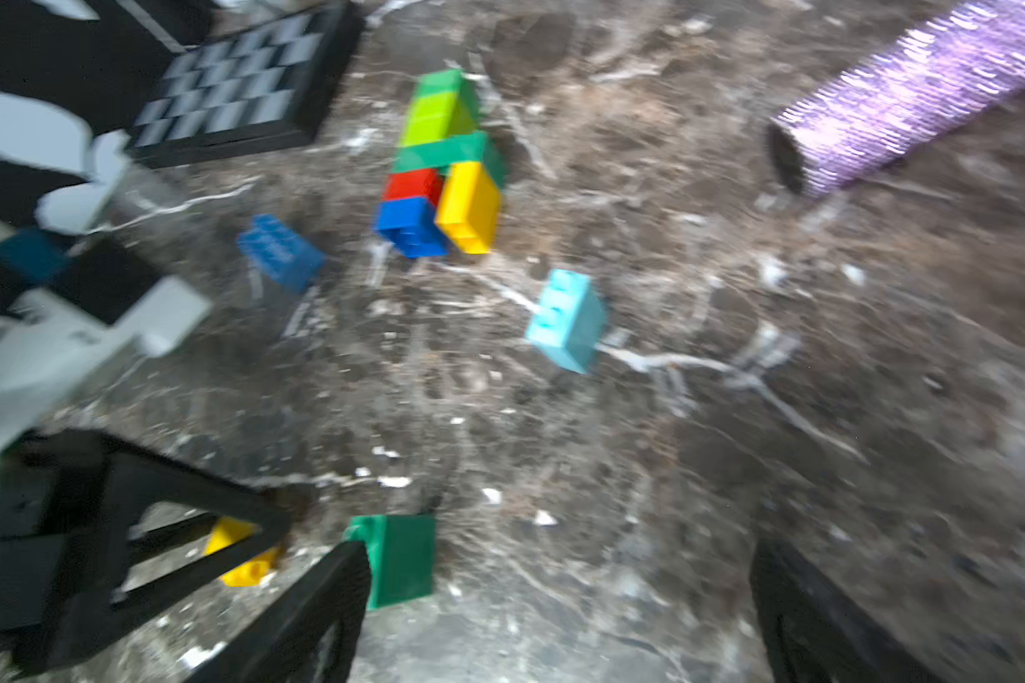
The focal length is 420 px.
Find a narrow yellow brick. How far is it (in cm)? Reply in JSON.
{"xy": [470, 203], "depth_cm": 23.4}
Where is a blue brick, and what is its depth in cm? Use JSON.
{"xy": [407, 226], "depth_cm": 24.5}
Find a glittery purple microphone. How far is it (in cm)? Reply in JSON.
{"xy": [886, 88], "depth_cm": 16.4}
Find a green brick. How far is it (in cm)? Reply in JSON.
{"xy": [399, 538], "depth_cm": 17.8}
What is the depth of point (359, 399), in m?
0.25
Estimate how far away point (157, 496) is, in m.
0.17
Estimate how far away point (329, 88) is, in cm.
38.0
